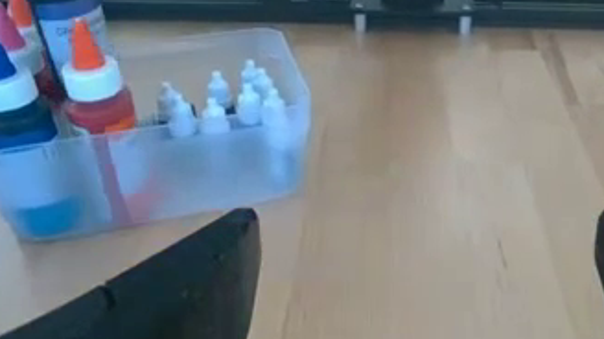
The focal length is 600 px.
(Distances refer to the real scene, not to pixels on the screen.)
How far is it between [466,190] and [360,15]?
0.28 m

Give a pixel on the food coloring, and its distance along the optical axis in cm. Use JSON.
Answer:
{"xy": [74, 87], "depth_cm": 33.1}

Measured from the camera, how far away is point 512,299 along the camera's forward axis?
295mm

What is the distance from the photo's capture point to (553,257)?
31.6 centimetres

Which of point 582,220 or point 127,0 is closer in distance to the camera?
point 582,220

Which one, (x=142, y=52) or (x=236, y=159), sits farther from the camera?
(x=142, y=52)

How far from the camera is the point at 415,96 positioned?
0.48 meters

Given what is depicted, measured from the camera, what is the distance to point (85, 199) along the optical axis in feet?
1.15

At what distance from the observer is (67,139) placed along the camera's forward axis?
1.159 ft

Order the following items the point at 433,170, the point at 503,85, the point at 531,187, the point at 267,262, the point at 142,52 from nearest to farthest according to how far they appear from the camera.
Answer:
the point at 267,262
the point at 531,187
the point at 433,170
the point at 142,52
the point at 503,85

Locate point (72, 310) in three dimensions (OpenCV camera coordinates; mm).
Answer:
(-26, 16, 73)

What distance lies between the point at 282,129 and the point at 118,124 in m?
0.09

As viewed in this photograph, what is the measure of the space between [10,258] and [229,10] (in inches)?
14.30

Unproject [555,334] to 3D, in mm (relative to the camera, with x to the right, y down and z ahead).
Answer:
(121, 79, 274)

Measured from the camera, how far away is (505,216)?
0.35 meters

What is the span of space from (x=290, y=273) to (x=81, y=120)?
0.465ft

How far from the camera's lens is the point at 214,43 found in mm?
432

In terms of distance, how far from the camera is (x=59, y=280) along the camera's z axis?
33.5cm
